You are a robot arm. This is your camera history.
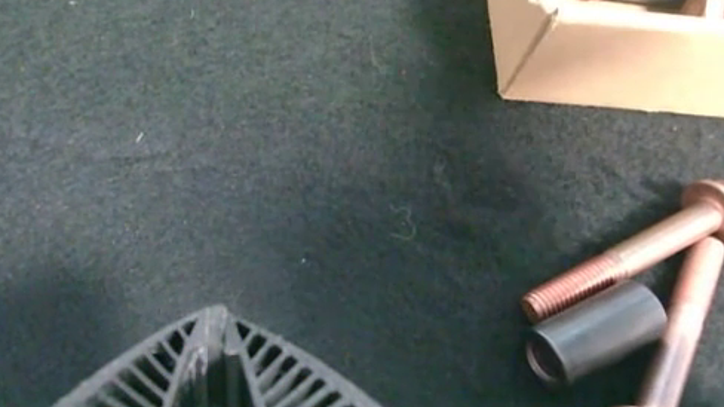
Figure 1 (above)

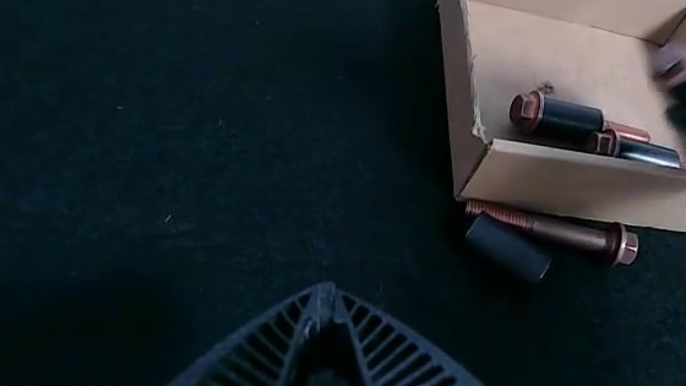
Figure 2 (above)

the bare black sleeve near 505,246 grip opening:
13 millimetres.
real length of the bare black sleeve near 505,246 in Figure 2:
34 millimetres.
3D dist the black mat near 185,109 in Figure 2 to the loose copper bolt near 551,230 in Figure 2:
159 millimetres.
